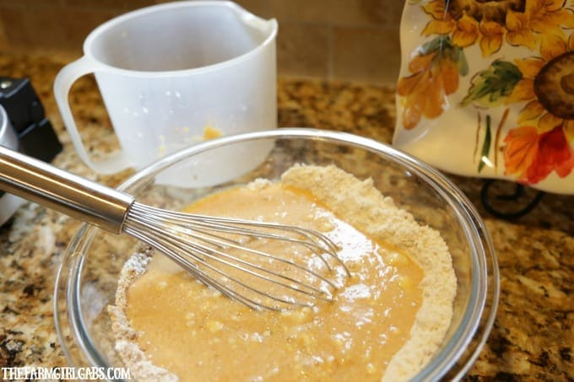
The pitcher handle at (x=69, y=119) from the spot at pixel (x=160, y=283), distance? (Unit: centimeters) Just the number. -> 14.5
What is the distance between the camera and the black metal stand at (x=510, y=200)? (Unit: centimeters) Just the number. -> 58.6
Estimate the distance from the camera to the spot at pixel (x=259, y=64). (Unit: centimeters) Just the number. -> 57.7
How far off is the whisk wires at (x=245, y=256) from whoever took this picture? (Unit: centimeters) Just the number. -> 53.2
Is the pitcher handle at (x=69, y=119) more distant from the camera than 80cm? True or false? -> false
What's the distance to the spot at pixel (x=565, y=24) from the camera position? (Unit: centimeters) Just the number. -> 50.7
